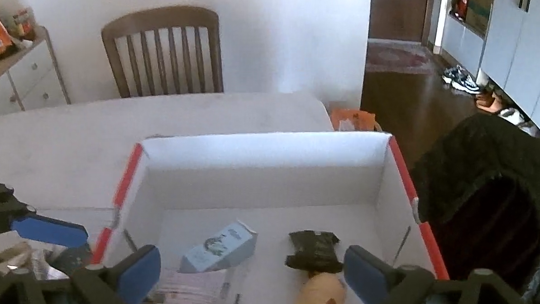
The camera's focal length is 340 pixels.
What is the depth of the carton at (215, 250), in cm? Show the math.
Real size ≈ 3.6 cm
Endpoints: (208, 238), (227, 268)
Size in pixels = sqrt((227 - 208)^2 + (268 - 238)^2) = 36 px
Depth = focal length * real size / size in pixels = 340 * 3.6 / 36 = 34.0 cm
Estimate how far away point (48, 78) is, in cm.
115.3
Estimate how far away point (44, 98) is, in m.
1.139
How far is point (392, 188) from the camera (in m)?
0.343
